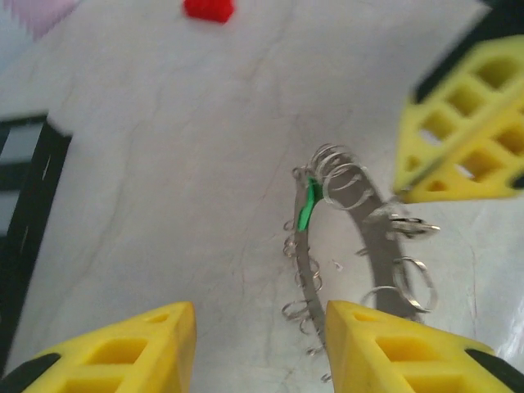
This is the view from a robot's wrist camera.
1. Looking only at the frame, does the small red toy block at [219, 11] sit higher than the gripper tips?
yes
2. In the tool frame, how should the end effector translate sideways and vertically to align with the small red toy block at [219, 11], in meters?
left 0.050 meters, then up 0.107 meters
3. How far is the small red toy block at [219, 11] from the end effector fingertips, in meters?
0.427 meters
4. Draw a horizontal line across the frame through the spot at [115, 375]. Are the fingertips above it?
yes
